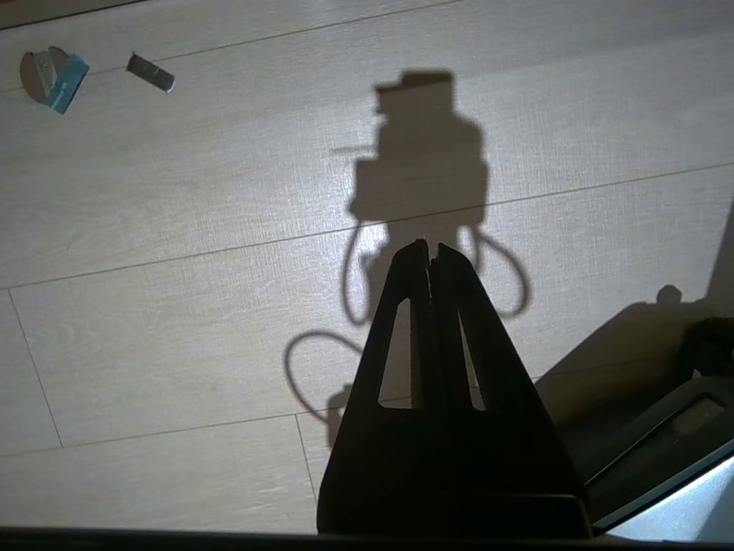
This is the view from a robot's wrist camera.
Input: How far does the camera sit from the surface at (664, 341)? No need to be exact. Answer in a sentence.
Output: Along the camera's viewing axis, the surface at (664, 341) is 21 in out.
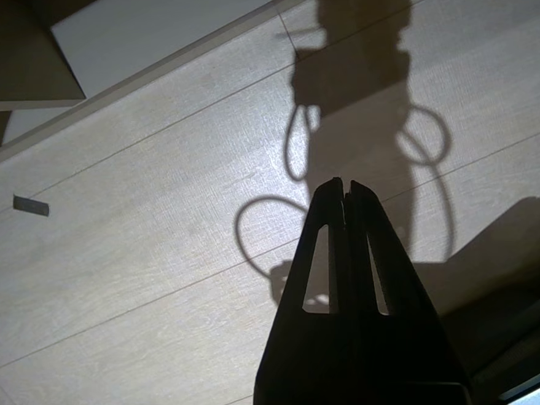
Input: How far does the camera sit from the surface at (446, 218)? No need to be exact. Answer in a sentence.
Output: Along the camera's viewing axis, the surface at (446, 218) is 19 in out.
